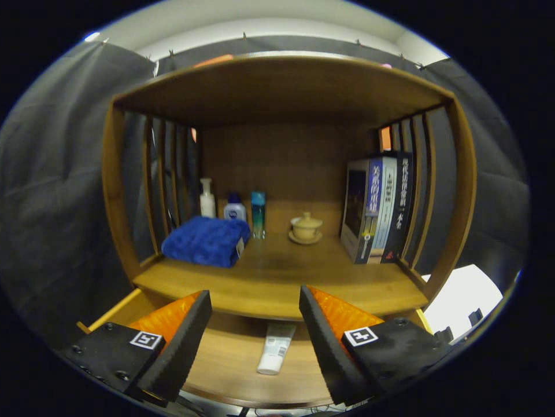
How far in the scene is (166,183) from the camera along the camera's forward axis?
405mm

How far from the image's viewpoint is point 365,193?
361mm

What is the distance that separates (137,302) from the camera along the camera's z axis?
0.806ft

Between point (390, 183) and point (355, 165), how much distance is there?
0.110 metres

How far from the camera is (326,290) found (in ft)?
0.948

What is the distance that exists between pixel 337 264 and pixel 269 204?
0.290 metres

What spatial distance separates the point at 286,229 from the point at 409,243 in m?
0.361

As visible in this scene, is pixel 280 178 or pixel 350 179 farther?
pixel 280 178

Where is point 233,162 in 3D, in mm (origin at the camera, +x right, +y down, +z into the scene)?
(-133, -164, 557)

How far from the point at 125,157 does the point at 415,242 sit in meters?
1.267

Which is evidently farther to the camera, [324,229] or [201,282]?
[324,229]

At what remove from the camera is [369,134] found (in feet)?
1.606

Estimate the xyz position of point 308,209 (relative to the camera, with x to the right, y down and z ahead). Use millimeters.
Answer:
(93, 2, 561)

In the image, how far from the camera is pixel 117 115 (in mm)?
211

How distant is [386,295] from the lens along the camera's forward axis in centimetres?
25.0

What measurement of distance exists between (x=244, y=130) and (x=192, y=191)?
26.8 cm

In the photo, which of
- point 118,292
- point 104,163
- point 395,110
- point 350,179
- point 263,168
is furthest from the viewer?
point 118,292

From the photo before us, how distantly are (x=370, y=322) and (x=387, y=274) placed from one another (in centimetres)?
30.3

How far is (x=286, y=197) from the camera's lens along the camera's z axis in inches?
22.12

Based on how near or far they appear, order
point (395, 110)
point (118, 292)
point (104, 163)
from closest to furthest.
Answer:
point (104, 163), point (395, 110), point (118, 292)

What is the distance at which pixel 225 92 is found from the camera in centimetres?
28.2

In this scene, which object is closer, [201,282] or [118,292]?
[201,282]

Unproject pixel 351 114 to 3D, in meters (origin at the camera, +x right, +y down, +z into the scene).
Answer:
(0.194, -0.271, 0.401)
